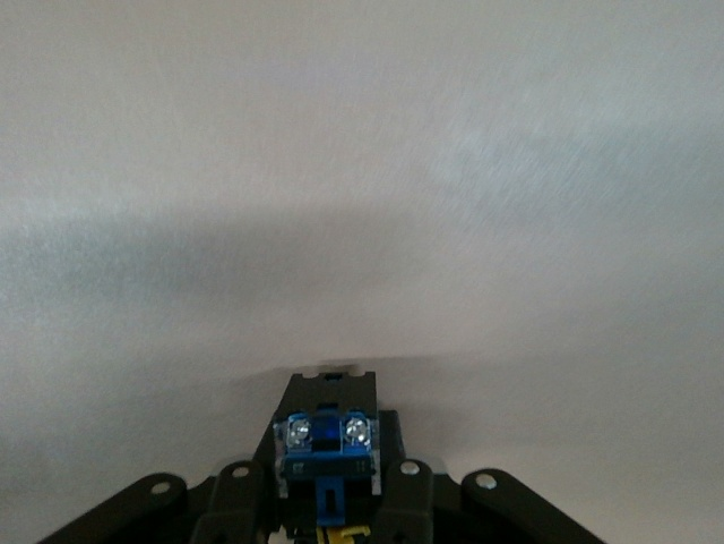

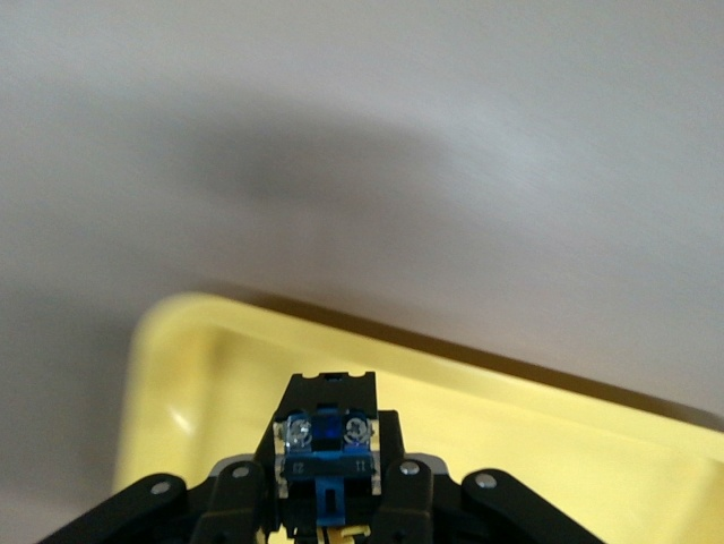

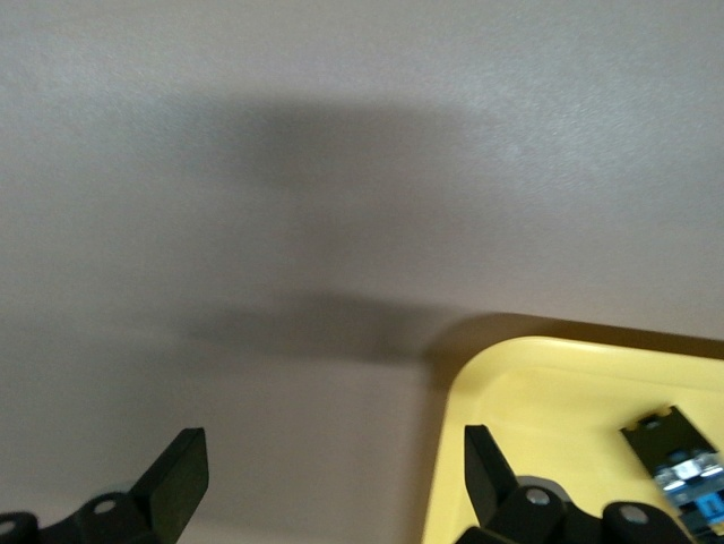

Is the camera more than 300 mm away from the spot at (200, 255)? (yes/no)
No
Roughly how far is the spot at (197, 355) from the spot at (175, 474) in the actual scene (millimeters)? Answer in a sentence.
From the spot at (197, 355) to the spot at (175, 474) it is 116 mm.
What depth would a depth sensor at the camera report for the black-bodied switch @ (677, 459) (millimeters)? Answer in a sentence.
The z-distance from the camera to the black-bodied switch @ (677, 459) is 189 mm.
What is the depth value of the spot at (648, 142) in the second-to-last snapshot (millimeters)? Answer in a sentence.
In camera coordinates, the spot at (648, 142) in the second-to-last snapshot has a depth of 196 mm.
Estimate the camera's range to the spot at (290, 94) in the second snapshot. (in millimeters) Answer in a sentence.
The depth of the spot at (290, 94) in the second snapshot is 199 mm.
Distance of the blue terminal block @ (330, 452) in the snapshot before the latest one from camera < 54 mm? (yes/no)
No
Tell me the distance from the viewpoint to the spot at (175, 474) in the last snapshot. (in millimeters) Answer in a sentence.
The spot at (175, 474) in the last snapshot is at a depth of 124 mm.
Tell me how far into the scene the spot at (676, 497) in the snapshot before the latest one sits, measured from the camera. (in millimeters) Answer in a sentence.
The spot at (676, 497) in the snapshot before the latest one lies at roughly 242 mm from the camera.
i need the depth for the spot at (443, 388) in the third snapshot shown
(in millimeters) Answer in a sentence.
The spot at (443, 388) in the third snapshot shown lies at roughly 220 mm from the camera.
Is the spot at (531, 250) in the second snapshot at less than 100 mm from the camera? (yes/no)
No
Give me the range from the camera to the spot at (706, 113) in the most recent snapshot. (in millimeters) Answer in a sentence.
The camera sees the spot at (706, 113) in the most recent snapshot at a depth of 170 mm.
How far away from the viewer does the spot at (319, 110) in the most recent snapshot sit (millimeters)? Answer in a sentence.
The camera sees the spot at (319, 110) in the most recent snapshot at a depth of 189 mm.
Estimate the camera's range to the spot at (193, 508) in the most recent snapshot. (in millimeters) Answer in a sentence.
The spot at (193, 508) in the most recent snapshot appears at a camera distance of 137 mm.
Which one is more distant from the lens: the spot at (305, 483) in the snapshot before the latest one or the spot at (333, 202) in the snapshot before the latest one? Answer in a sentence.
As for the spot at (305, 483) in the snapshot before the latest one and the spot at (333, 202) in the snapshot before the latest one, the farther away is the spot at (333, 202) in the snapshot before the latest one.
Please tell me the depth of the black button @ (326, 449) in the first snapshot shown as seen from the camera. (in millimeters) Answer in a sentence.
From the lens, the black button @ (326, 449) in the first snapshot shown is about 114 mm away.
